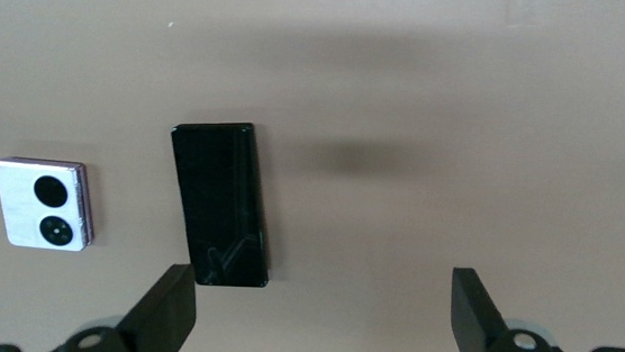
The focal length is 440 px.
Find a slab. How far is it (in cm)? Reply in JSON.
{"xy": [220, 202], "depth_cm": 38.3}
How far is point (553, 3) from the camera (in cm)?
32.7
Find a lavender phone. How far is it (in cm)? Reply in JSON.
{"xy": [45, 205], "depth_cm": 39.5}
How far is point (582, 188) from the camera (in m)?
0.36
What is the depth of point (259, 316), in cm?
42.7
